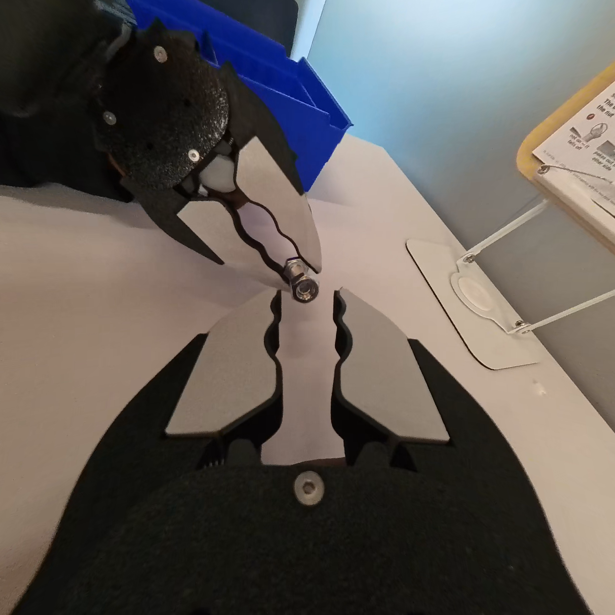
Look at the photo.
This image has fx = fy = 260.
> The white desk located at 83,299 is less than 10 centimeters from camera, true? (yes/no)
No.
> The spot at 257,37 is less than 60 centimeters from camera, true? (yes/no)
Yes.
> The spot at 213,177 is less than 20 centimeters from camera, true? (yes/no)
Yes.
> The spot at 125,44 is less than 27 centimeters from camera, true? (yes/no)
Yes.
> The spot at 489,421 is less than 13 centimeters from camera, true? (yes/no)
Yes.
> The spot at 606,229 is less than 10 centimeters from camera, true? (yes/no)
No.
